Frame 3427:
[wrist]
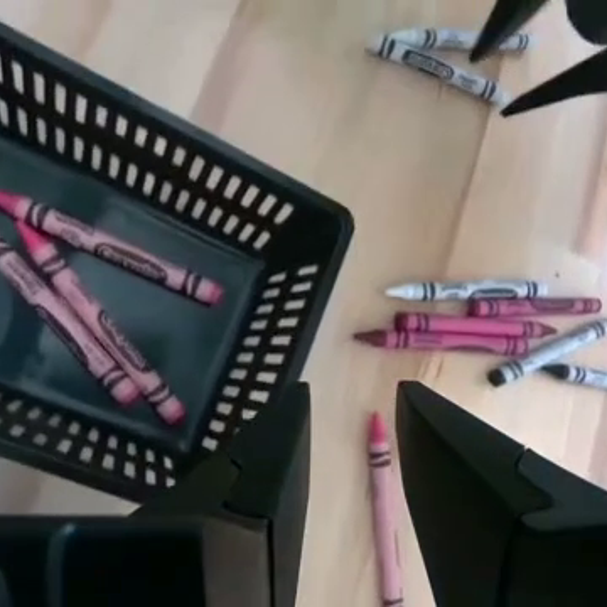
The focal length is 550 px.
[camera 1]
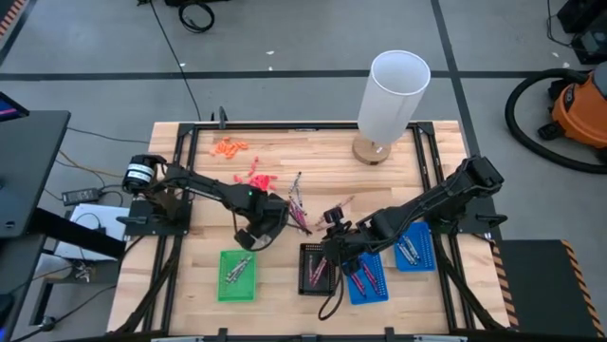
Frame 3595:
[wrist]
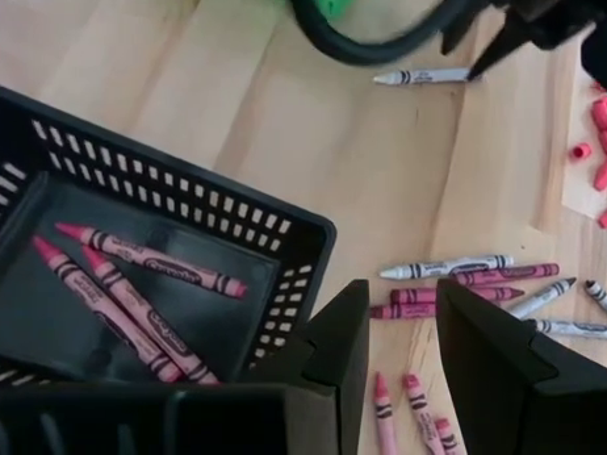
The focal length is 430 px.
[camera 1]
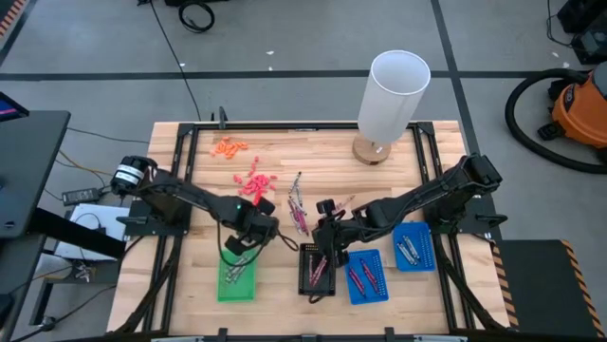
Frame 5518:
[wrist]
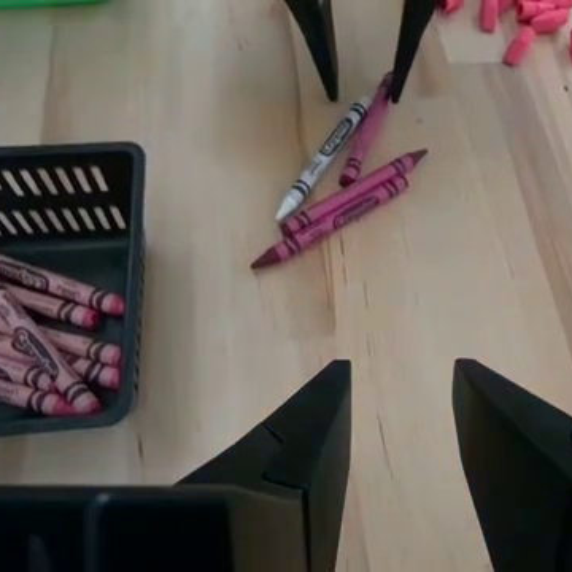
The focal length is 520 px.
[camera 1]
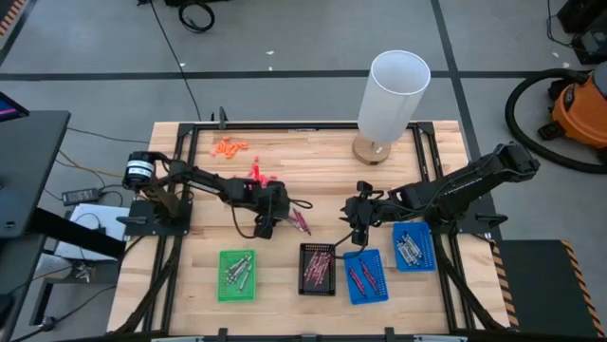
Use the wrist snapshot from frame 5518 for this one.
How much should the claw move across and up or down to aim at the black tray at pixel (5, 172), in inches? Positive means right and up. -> -6.0, 1.1
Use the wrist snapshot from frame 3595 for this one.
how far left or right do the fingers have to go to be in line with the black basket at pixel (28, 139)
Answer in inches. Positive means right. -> -6.2
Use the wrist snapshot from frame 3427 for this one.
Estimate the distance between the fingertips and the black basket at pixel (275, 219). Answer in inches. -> 4.3
